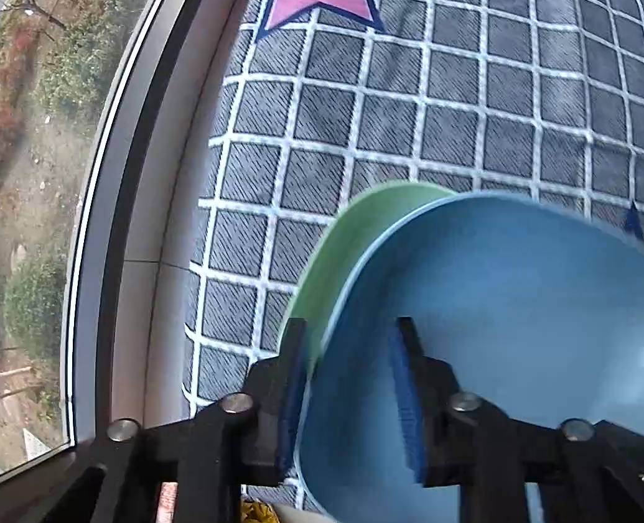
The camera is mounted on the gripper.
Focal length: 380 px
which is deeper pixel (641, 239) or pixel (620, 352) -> pixel (641, 239)
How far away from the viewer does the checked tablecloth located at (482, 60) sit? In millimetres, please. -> 199
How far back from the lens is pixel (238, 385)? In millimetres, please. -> 213
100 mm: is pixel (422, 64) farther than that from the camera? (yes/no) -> Yes
